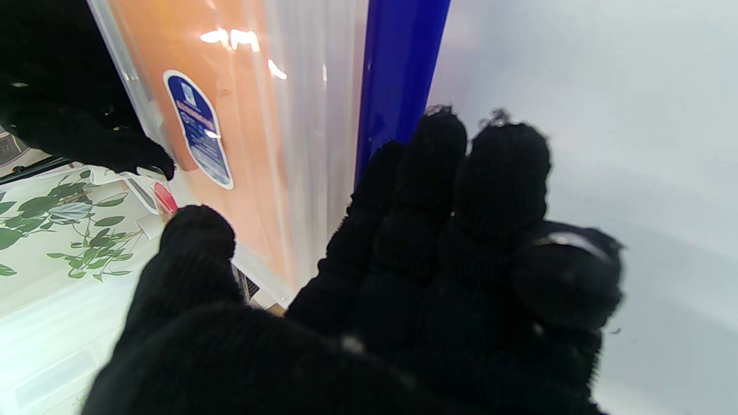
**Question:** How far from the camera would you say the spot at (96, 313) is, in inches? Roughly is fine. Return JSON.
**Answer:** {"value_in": 23}

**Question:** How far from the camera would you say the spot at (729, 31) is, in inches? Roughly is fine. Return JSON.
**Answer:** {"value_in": 3}

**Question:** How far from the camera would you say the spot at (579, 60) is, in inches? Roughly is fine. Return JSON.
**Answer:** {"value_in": 4}

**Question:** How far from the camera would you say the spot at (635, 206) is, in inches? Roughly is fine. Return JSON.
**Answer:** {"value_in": 4}

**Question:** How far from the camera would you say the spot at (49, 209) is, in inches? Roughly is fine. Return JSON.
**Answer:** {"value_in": 28}

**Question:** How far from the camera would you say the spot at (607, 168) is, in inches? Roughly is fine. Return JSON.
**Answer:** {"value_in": 4}

